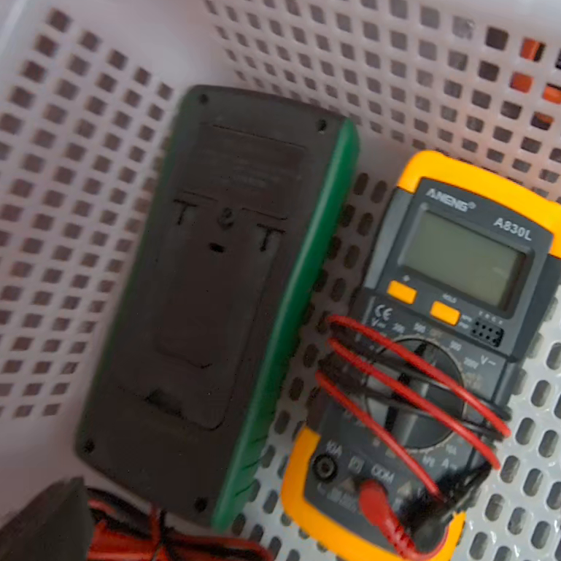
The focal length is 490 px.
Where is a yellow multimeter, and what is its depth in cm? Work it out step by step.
Position in the image: (470, 257)
Edges: (342, 335), (505, 403)
Apparent size = sqrt((505 - 342)**2 + (403 - 335)**2) = 177 px
Real size ~ 6.1 cm
Distance = focal length * real size / apparent size = 490 * 6.1 / 177 = 16.9 cm
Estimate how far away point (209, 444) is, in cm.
19.6
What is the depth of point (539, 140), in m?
0.170
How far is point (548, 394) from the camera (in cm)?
20.3
